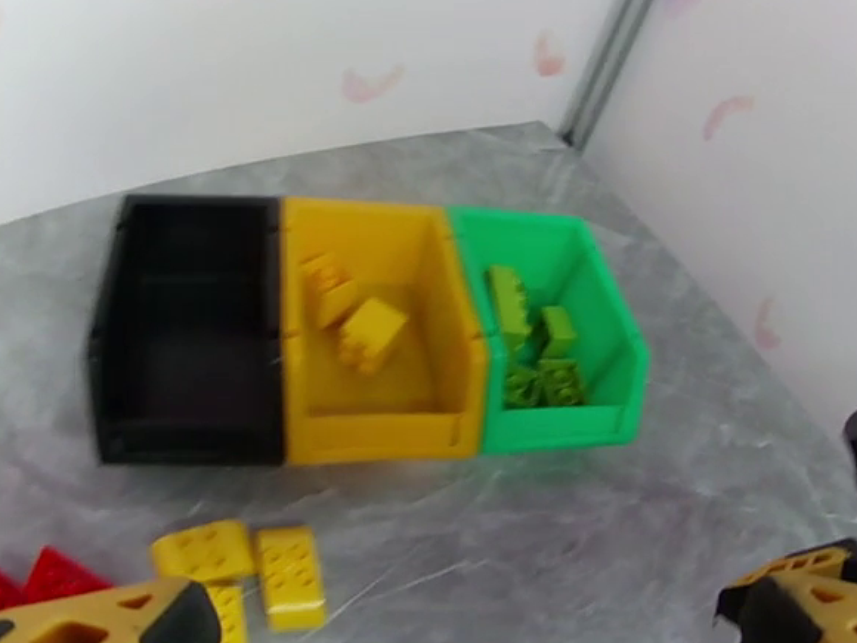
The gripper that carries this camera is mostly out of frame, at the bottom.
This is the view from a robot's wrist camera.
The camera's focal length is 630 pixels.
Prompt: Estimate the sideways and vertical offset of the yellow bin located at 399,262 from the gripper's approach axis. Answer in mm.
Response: To center the yellow bin located at 399,262 on the tool axis, the gripper moves 65 millimetres left and 103 millimetres down.

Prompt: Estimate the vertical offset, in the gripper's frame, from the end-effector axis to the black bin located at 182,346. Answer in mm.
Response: The TCP, moving up or down in the gripper's frame to center on the black bin located at 182,346, needs to go 122 millimetres down.

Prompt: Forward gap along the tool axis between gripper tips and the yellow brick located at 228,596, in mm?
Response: 130 millimetres more.

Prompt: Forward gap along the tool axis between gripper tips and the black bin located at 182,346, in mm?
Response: 290 millimetres more.

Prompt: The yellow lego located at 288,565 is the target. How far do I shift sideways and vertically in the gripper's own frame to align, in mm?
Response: To line the gripper up with the yellow lego located at 288,565 in its own frame, it should move 110 millimetres left and 185 millimetres down.

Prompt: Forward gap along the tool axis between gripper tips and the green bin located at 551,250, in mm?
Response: 418 millimetres more.

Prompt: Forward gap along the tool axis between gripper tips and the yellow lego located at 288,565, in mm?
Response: 157 millimetres more.

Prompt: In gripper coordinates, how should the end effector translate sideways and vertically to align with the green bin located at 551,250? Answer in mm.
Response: To center the green bin located at 551,250 on the tool axis, the gripper moves 56 millimetres right and 105 millimetres down.

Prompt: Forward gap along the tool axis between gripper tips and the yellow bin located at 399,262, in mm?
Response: 388 millimetres more.

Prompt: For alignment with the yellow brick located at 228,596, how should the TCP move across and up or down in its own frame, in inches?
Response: The in-plane displacement from the gripper axis to the yellow brick located at 228,596 amounts to 6 inches left and 7 inches down.

